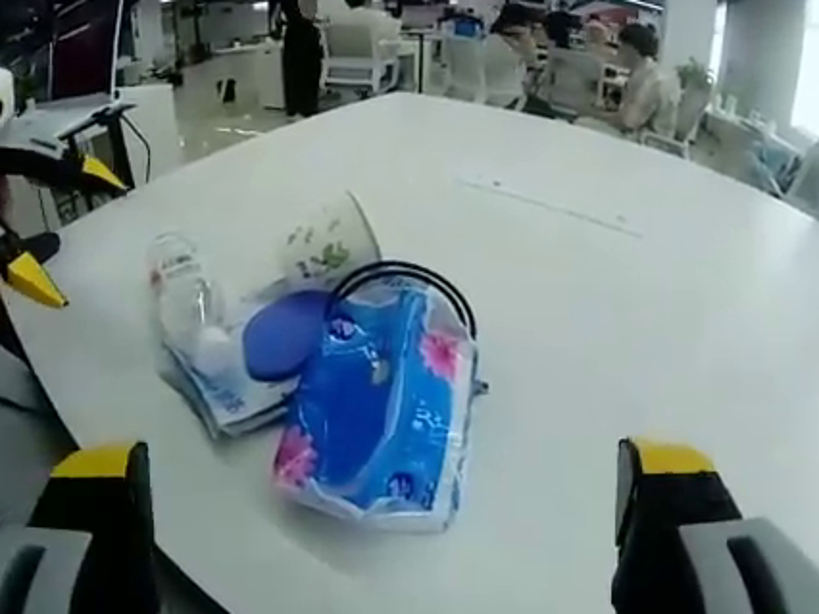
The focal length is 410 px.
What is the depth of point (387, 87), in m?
3.06
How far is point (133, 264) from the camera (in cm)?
41.4
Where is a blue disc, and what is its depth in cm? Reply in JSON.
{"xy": [281, 337], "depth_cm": 31.0}
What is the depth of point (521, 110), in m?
2.37
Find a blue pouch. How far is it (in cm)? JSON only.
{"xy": [370, 455], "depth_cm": 19.4}
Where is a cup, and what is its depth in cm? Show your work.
Position in the image: (331, 243)
Opposite edges: (282, 273), (369, 222)
Apparent size = √((369 - 282)² + (273 - 222)²) = 101 px
Physical size ≈ 8.2 cm
Depth = focal length × physical size / apparent size = 410 × 8.2 / 101 = 33.3 cm
